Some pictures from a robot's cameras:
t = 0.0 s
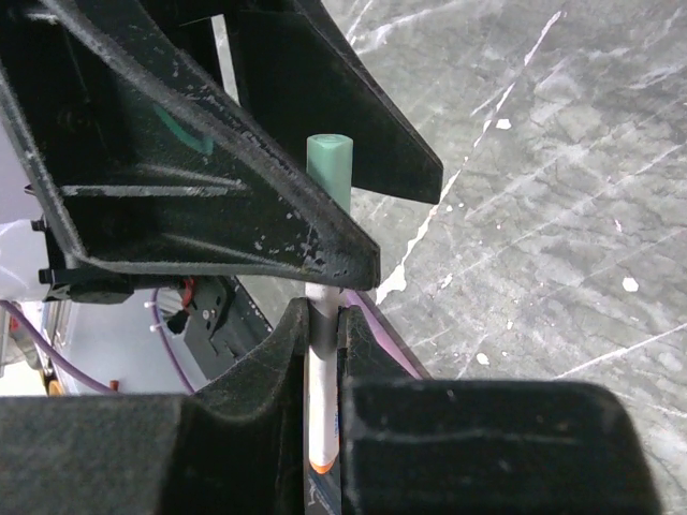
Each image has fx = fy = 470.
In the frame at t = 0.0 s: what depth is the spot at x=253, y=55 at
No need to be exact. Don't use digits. fifteen centimetres
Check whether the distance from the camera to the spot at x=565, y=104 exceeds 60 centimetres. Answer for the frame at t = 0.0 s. no
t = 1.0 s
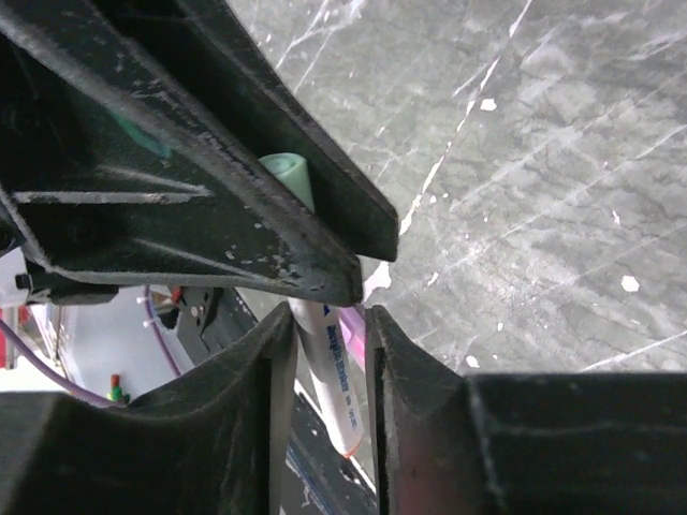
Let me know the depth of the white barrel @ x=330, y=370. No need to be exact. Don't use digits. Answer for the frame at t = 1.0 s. fourteen centimetres
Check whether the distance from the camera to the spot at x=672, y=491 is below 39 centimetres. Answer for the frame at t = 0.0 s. yes
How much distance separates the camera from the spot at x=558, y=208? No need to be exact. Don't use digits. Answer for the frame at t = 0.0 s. twenty-five centimetres
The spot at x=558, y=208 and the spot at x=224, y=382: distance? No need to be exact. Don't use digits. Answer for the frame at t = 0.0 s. twenty-two centimetres
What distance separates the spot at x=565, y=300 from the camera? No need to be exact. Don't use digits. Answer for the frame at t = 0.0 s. twenty-five centimetres
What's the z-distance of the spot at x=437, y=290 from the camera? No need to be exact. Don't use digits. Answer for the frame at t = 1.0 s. twenty-eight centimetres
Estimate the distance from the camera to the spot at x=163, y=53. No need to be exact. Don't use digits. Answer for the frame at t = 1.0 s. eleven centimetres
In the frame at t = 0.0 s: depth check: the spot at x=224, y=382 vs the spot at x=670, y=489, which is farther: the spot at x=670, y=489
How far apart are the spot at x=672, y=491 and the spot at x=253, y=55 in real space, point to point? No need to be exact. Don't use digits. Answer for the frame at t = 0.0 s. twenty-seven centimetres
